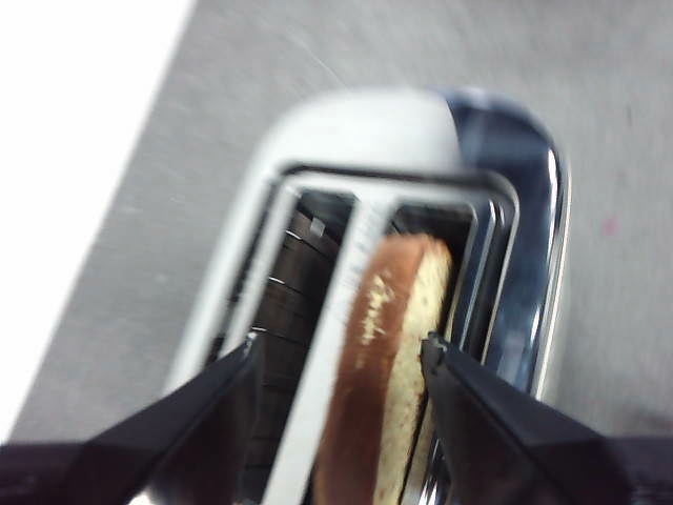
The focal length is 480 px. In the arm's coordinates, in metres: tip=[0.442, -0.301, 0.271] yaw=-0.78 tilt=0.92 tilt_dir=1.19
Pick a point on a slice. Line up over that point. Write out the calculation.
Slice: pixel (384, 358)
Where the gripper would land: (378, 367)
Offset right in the image: about 0.001 m
Offset up in the image: about 0.003 m
Image right, in the arm's axes = (cos(yaw), sin(yaw)) = (cos(-0.78), sin(-0.78)) = (0.711, -0.703)
Image up, in the arm's axes = (-sin(yaw), cos(yaw)) = (0.703, 0.711)
Move = offset right * image right + offset up * image up = 0.001 * (0.711, -0.703) + 0.003 * (0.703, 0.711) = (0.003, 0.001) m
Goal = tip + move = (0.442, -0.301) + (0.003, 0.001) = (0.445, -0.300) m
Distance to move = sqrt(0.003^2 + 0.001^2) = 0.003 m
Already lined up (within 0.02 m)? 0.003 < 0.02, so yes
